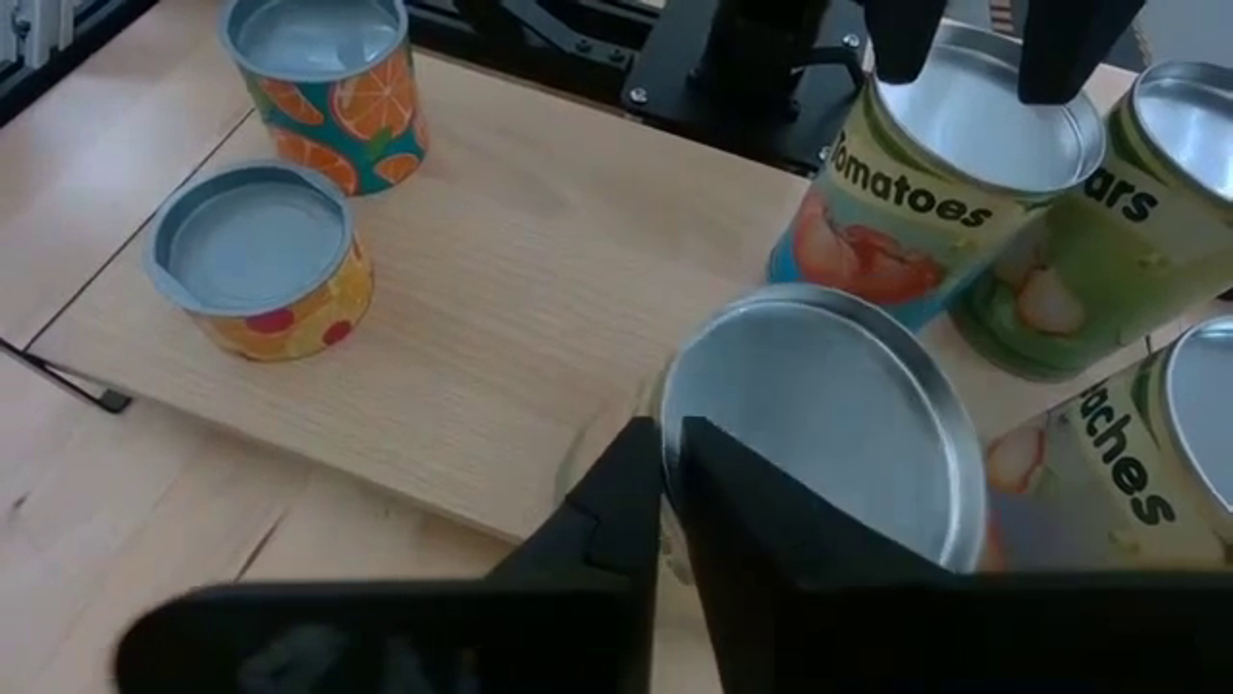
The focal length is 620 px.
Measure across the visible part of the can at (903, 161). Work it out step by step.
True span ≈ 6.3 cm
Edge pixels: (852, 106), (992, 258)
Span in pixels = √((992 − 852)² + (258 − 106)²) = 207 px
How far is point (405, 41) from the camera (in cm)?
22.4
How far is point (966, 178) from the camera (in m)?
0.165
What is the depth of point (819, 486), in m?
0.123
